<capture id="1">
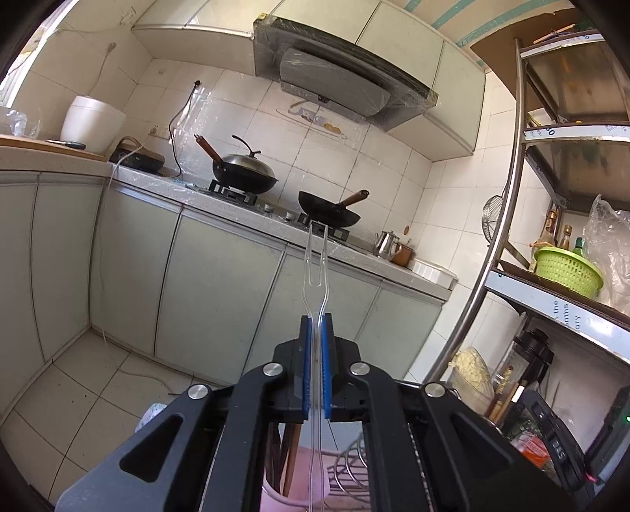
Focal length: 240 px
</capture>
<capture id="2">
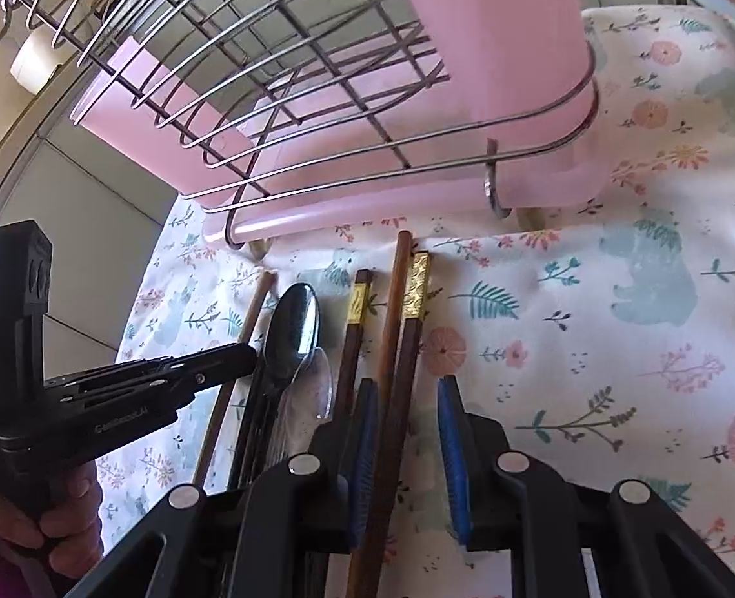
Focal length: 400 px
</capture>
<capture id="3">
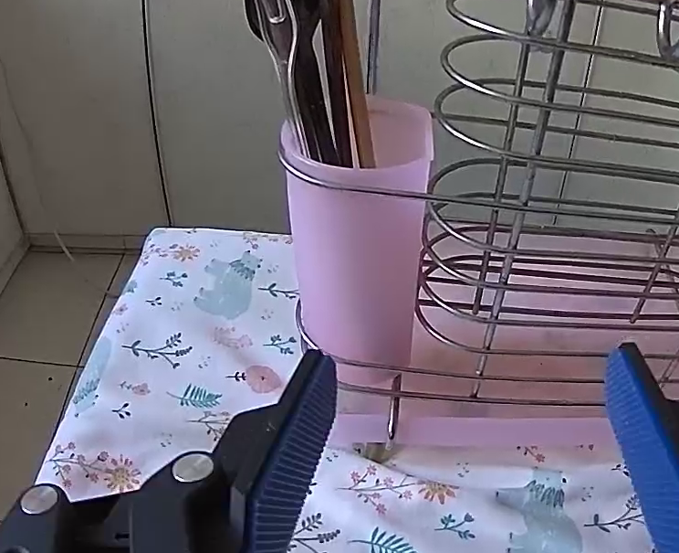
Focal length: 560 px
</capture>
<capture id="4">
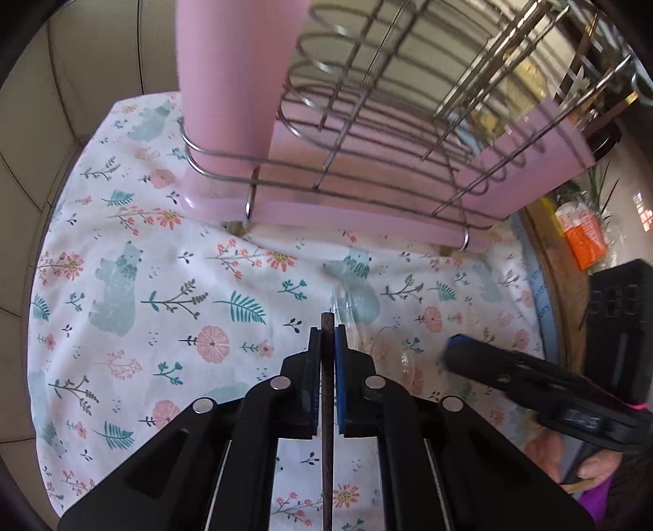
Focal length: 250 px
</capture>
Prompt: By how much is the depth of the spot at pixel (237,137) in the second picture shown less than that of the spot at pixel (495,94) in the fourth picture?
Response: 61mm

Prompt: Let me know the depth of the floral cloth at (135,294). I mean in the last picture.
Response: ~125mm

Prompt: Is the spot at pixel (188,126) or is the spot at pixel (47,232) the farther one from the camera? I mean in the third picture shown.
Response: The spot at pixel (47,232)

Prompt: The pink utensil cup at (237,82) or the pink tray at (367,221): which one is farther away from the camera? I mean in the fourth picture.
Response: The pink tray

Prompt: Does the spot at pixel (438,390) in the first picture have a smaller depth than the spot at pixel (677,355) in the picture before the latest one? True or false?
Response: True

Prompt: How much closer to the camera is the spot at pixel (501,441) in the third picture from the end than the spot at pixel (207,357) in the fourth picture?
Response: 44mm

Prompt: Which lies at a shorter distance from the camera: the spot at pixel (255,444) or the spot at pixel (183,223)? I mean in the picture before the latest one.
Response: The spot at pixel (255,444)

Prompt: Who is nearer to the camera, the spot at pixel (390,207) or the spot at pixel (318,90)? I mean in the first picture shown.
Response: The spot at pixel (318,90)

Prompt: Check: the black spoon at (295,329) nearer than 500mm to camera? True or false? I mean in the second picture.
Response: True

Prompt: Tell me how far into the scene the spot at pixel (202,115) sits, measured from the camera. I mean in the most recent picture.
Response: ~92mm

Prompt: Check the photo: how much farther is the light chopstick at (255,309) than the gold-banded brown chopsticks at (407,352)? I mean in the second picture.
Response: ~69mm

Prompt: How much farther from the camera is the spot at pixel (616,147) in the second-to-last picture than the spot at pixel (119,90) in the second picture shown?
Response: 806mm

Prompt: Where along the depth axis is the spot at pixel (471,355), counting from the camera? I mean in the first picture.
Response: ~439mm

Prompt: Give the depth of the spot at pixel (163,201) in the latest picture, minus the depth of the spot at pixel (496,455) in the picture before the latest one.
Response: -130mm

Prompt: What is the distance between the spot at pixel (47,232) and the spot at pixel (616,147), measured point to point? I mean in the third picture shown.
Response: ~1208mm

